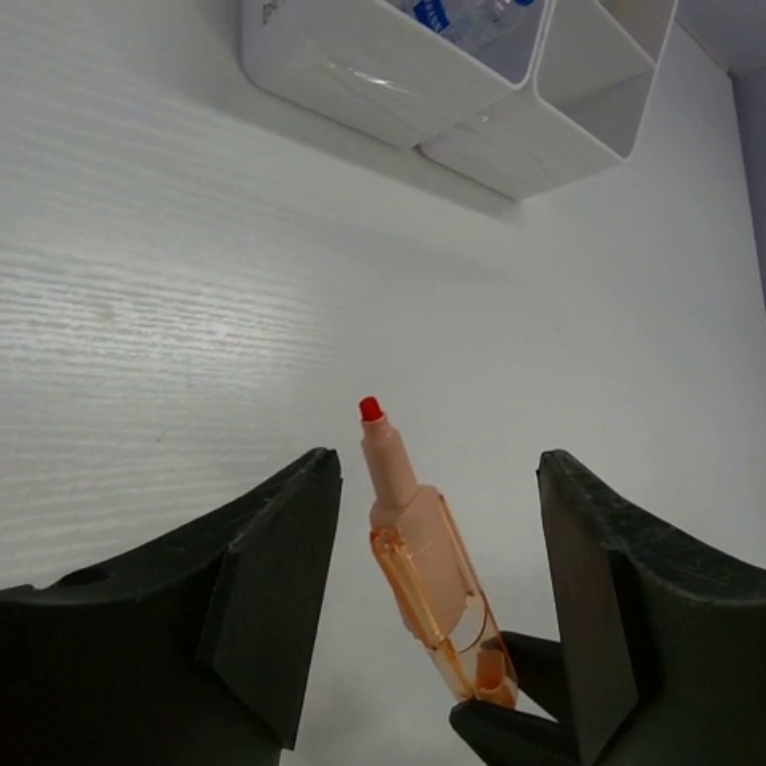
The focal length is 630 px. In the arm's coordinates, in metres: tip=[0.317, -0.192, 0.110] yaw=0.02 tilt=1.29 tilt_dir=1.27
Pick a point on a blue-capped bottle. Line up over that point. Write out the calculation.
Blue-capped bottle: at (469, 31)
Going straight down, the gripper lands at: (378, 469)
Offset right in the picture ≈ 0.038 m
Offset up in the picture ≈ 0.169 m
Picture right, in the arm's axes = (cos(yaw), sin(yaw)) = (cos(0.02), sin(0.02)) = (1.000, 0.020)
Picture up, in the arm's axes = (-sin(yaw), cos(yaw)) = (-0.020, 1.000)
Move = offset right × picture right + offset up × picture up = 0.038 × (1.000, 0.020) + 0.169 × (-0.020, 1.000) = (0.035, 0.170) m
Target = tip + move = (0.317, -0.192) + (0.035, 0.170) = (0.352, -0.022) m
Length of the move = √(0.035² + 0.170²) = 0.174 m
Already lined up (within 0.02 m)? 0.174 ≥ 0.02, so no
